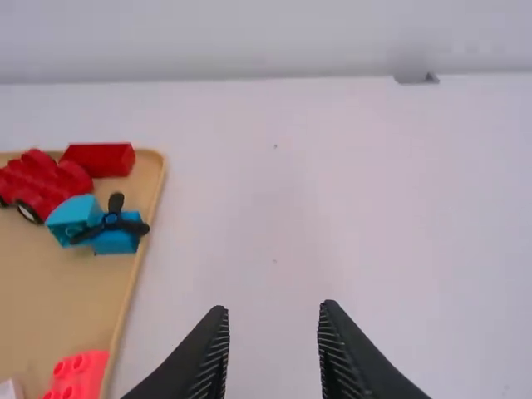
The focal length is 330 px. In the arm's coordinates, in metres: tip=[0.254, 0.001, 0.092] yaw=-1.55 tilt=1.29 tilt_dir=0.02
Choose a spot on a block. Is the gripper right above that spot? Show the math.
Block: pixel (104, 160)
Going straight down, the gripper lands: below the image
Error right in the image ~ -0.170 m
Error up in the image ~ 0.221 m
Image right, in the arm's axes = (cos(yaw), sin(yaw)) = (cos(-1.55), sin(-1.55)) = (0.021, -1.000)
Image up, in the arm's axes = (-sin(yaw), cos(yaw)) = (1.000, 0.021)
Move = error right * image right + error up * image up = -0.170 * (0.021, -1.000) + 0.221 * (1.000, 0.021) = (0.217, 0.175) m
New position = tip + move = (0.254, 0.001) + (0.217, 0.175) = (0.471, 0.176) m
Length of the move = sqrt(0.217**2 + 0.175**2) = 0.279 m
Lined up (within 0.02 m)? 0.279 >= 0.02, so no
